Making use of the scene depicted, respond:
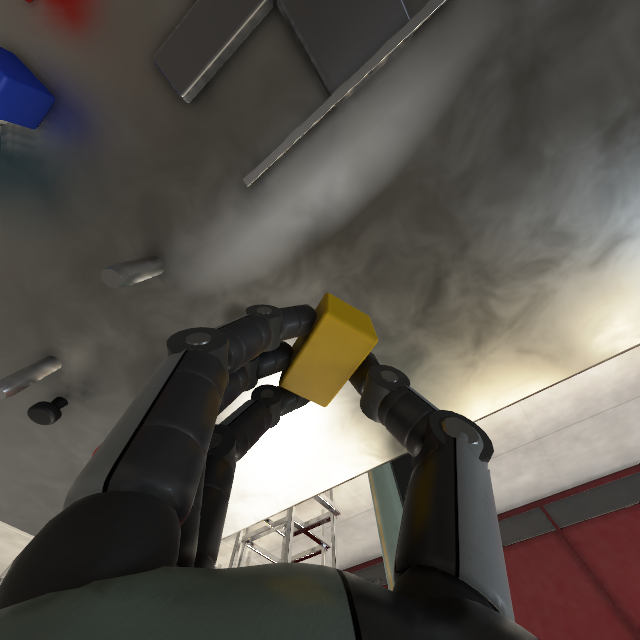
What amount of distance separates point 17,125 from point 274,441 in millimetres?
420

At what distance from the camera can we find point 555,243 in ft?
0.785

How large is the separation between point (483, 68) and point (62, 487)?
76.0cm

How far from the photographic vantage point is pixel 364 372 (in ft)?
0.381

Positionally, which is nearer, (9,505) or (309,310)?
(309,310)

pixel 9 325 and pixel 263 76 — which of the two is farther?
pixel 9 325

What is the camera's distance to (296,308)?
0.114 metres

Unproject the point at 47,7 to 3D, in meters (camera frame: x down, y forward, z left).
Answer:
(-0.228, 0.174, 0.199)

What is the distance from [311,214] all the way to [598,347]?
373 millimetres

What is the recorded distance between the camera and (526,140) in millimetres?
206

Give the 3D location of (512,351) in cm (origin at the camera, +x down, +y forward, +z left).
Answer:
(3.8, 29.0, -23.3)

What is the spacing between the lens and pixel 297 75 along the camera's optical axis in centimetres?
18.9

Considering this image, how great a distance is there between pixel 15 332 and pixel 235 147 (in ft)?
1.105

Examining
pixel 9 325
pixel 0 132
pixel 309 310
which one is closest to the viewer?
pixel 309 310

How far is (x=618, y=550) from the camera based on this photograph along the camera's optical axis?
4.441 feet

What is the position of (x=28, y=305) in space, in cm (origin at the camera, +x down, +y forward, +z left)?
(-1.6, 26.7, 32.6)

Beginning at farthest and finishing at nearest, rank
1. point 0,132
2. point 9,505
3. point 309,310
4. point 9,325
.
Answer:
point 9,505 > point 9,325 > point 0,132 > point 309,310

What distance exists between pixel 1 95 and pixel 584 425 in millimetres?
2322

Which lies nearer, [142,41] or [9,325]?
[142,41]

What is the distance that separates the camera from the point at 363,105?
196mm

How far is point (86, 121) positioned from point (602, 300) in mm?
532

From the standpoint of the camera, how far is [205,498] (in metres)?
0.076

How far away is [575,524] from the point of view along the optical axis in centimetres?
151.3
